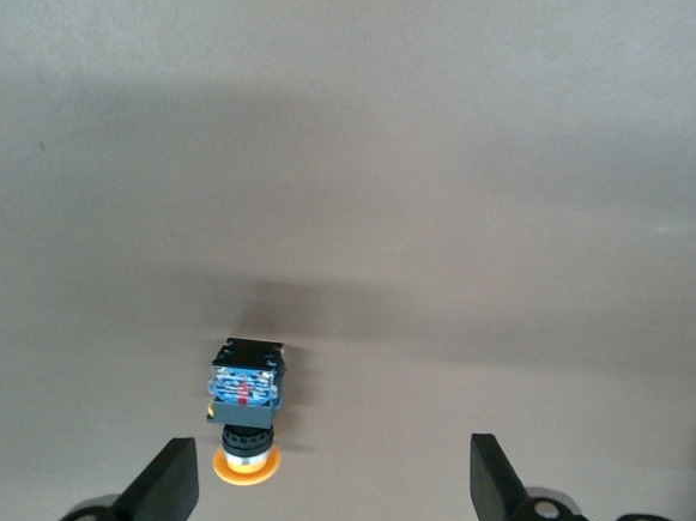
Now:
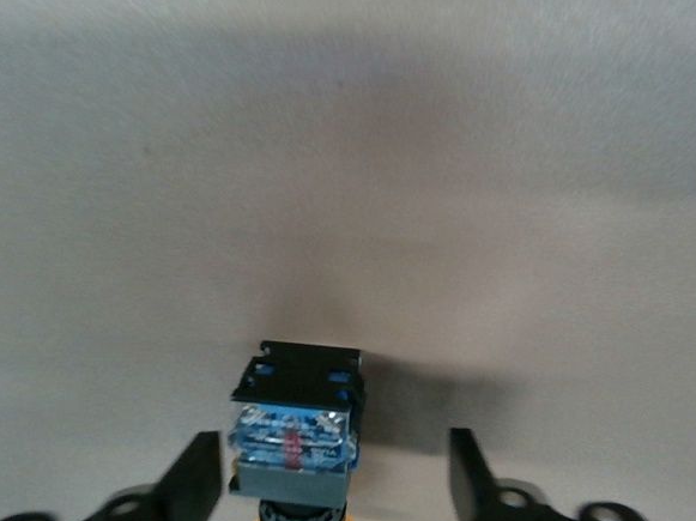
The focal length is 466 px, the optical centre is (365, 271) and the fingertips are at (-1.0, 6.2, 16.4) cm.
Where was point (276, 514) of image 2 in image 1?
[232, 434]
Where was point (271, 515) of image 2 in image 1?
[229, 435]
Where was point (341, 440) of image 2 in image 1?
[269, 387]
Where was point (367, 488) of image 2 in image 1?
[287, 429]
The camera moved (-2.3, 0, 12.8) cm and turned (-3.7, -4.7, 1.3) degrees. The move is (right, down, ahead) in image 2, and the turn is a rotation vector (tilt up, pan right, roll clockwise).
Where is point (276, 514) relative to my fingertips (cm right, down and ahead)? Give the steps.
Same point in image 1: (232, 434)
Lens distortion: small
With the camera's turn undone = (232, 434) rotated by (3.7, 4.7, -1.3) degrees = (278, 401)
Shift in y = 401 - 514 = -113 px
Pixels from centre = 401 - 271 = 130 px
Depth = (focal length * move down - pixels from centre * move ahead) / shift = (466 * 0 - 130 * 12.8) / (-113) = (0 - 1664) / (-113) = -1664 / (-113) = 14.7 cm
Right of the camera: about -2.9 cm
Down from the camera: about 7.8 cm
Offset = (right, down, depth) - fingertips = (-2.9, 7.8, 14.7) - (-1.0, 6.2, 16.4) = (-1.9, 1.6, -1.7) cm
Between the fingers? maybe
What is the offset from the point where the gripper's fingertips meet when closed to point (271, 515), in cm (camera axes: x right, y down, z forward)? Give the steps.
Same point in image 1: (229, 435)
Lens distortion: small
With the camera's turn undone = (229, 435) rotated by (3.7, 4.7, -1.3) degrees = (275, 402)
Shift in y = 402 - 515 = -113 px
Pixels from centre = 402 - 271 = 131 px
Depth = (focal length * move down - pixels from centre * move ahead) / shift = (466 * 0 - 131 * 12.8) / (-113) = (0 - 1676.8) / (-113) = -1676.8 / (-113) = 14.8 cm
Right of the camera = (x - centre x) * depth / focal length = (271 - 365) * 14.8 / 466 = -3.0 cm
Down from the camera = (y - centre y) * depth / focal length = (515 - 271) * 14.8 / 466 = 7.7 cm
Offset = (right, down, depth) - fingertips = (-3.0, 7.7, 14.8) - (-1.0, 6.2, 16.4) = (-2.0, 1.5, -1.6) cm
Between the fingers? maybe
